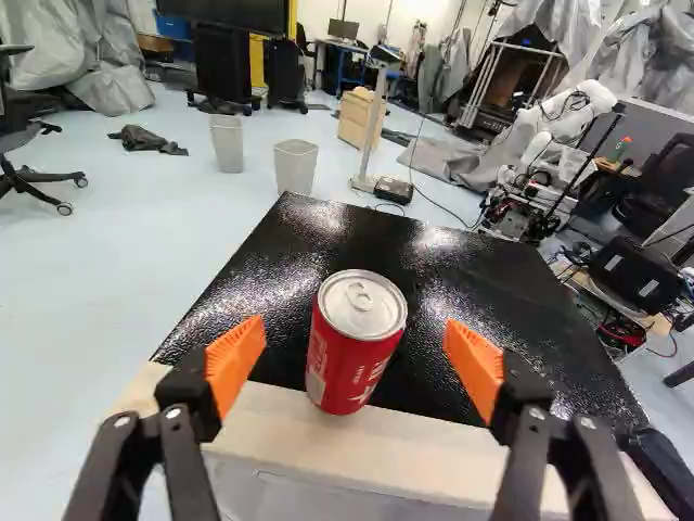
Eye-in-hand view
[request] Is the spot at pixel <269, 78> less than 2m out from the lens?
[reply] no
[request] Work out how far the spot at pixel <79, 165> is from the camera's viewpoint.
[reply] 1.91m or so.
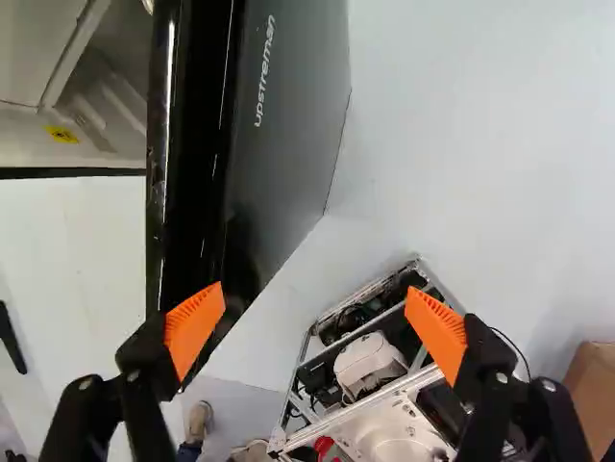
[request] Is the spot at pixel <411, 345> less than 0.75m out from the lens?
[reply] yes
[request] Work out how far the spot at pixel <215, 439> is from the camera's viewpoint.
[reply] 1.38m or so.
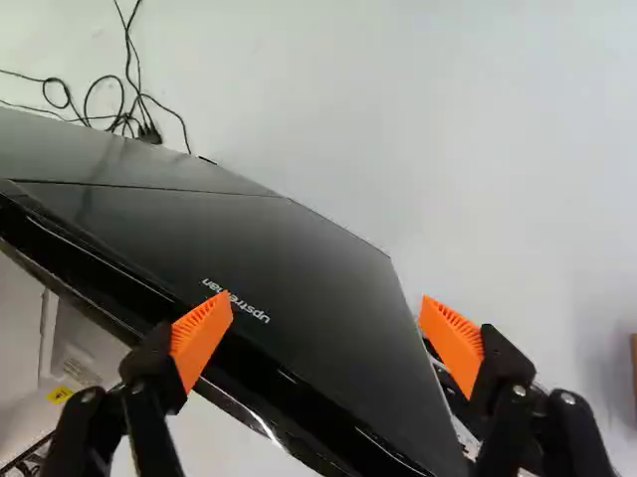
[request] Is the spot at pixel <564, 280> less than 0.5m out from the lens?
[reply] no
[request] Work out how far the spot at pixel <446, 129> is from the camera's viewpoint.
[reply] 0.81m or so.
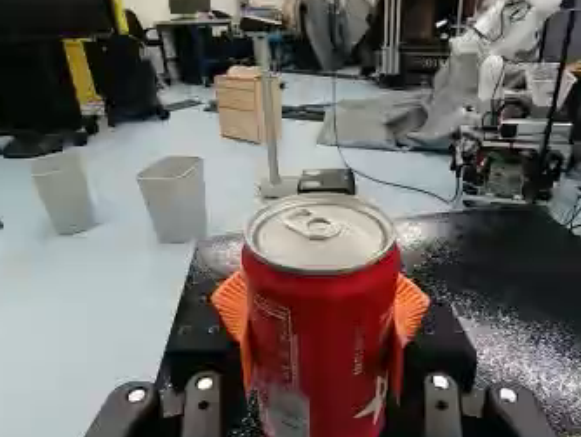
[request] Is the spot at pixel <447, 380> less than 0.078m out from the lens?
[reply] no
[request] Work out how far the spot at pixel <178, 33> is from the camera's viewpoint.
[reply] 6.76m or so.
